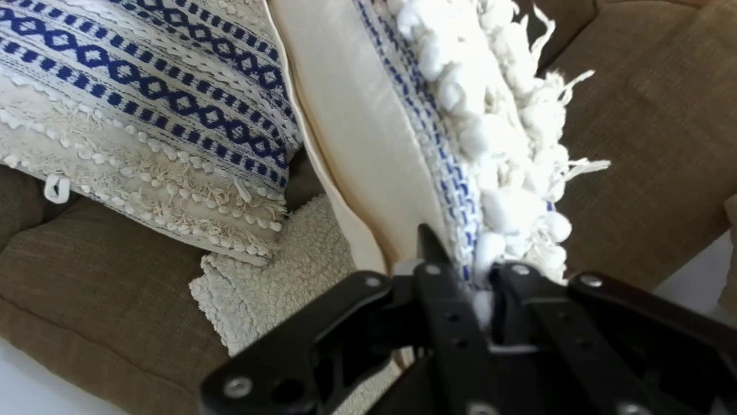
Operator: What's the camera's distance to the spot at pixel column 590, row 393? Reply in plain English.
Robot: Along the camera's viewing axis, the spot at pixel column 590, row 393 is 2.9 inches out.
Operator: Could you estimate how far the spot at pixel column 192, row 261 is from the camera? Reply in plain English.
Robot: The range from the camera to the spot at pixel column 192, row 261 is 24.1 inches.
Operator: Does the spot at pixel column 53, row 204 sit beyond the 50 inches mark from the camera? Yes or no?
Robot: no
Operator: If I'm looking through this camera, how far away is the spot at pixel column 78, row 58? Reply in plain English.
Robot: Along the camera's viewing axis, the spot at pixel column 78, row 58 is 22.1 inches out.
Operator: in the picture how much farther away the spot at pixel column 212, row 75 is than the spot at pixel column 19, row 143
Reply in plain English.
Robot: Depth-wise, the spot at pixel column 212, row 75 exceeds the spot at pixel column 19, row 143 by 4.6 inches.
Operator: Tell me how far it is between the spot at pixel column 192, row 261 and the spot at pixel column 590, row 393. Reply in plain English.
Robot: The 3D distance between the spot at pixel column 192, row 261 and the spot at pixel column 590, row 393 comes to 24.3 inches.
